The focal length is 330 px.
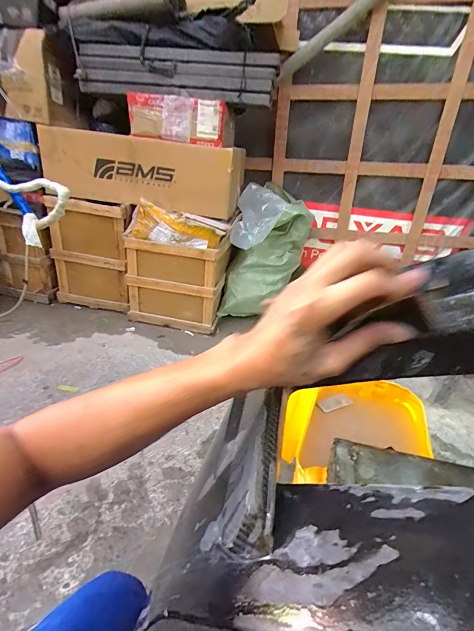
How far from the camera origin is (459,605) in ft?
0.511

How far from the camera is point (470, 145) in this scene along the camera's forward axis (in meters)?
1.852

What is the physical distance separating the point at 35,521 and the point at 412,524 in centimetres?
105.2

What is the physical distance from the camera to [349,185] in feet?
6.741

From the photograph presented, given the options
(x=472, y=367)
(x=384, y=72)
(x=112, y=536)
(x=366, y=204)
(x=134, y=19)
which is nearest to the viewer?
(x=472, y=367)

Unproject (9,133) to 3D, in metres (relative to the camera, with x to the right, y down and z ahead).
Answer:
(-1.155, -0.926, 1.662)

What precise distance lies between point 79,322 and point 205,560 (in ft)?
5.954

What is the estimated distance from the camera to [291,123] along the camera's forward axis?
1.947 meters

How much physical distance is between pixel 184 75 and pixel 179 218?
23.87 inches

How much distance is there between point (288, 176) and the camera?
2.149 metres

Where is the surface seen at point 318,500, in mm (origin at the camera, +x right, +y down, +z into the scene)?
(63, 144, 255)

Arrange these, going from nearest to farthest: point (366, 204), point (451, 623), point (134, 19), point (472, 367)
point (451, 623), point (472, 367), point (134, 19), point (366, 204)

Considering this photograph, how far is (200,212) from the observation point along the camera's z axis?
186.3 cm

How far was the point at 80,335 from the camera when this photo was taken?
1.767 metres

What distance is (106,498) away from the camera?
96.3 cm

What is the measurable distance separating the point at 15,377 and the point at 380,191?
223.2 centimetres

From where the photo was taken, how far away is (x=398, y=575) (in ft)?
0.591

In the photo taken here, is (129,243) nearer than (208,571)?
No

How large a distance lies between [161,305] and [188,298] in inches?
7.35

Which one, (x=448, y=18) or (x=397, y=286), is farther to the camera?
(x=448, y=18)

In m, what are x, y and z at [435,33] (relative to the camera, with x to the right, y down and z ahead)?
(1.106, -1.573, 1.825)

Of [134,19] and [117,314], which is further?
[117,314]

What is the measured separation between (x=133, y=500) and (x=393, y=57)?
2303mm
